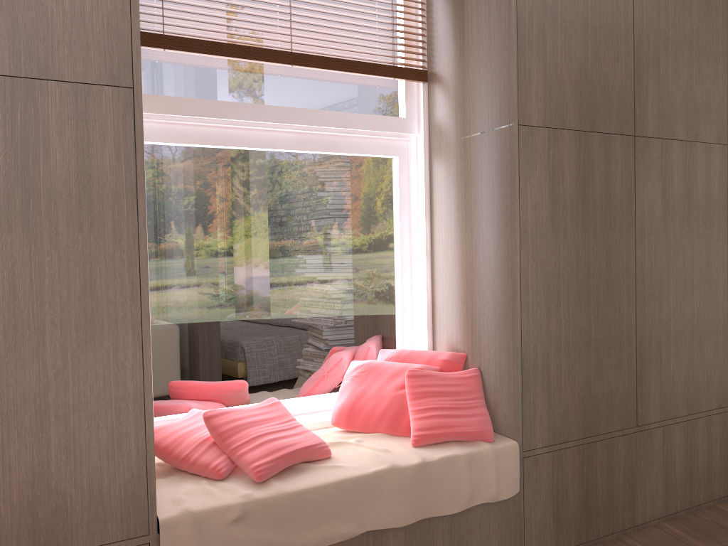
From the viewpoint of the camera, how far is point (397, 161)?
3.07 m

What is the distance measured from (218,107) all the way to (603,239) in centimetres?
173

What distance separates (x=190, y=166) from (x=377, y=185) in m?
0.89

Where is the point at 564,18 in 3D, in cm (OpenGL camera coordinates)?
(83, 106, -261)

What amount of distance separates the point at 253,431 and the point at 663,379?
192 cm

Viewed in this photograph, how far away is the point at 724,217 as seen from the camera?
3.15 meters

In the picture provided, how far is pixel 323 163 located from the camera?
290 centimetres

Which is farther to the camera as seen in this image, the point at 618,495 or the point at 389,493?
the point at 618,495

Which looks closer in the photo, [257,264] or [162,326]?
[162,326]

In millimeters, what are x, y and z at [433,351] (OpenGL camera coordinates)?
(316, -358, -2871)

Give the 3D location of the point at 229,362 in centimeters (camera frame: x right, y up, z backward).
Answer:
(-58, -38, -271)

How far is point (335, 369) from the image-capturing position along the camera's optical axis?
9.68 feet

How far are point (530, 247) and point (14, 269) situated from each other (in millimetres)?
1827

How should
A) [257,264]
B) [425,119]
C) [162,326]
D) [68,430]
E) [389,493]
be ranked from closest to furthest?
[68,430] < [389,493] < [162,326] < [257,264] < [425,119]

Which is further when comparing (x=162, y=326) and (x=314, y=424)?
(x=314, y=424)

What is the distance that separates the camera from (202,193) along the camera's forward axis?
265 centimetres

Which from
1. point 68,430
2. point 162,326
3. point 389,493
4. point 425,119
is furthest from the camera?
point 425,119

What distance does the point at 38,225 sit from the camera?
5.65 ft

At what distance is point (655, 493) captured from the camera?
294cm

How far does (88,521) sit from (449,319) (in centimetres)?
171

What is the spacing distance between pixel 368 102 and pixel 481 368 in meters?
1.32

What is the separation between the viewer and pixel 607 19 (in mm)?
2733

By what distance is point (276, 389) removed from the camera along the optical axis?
2.82 metres
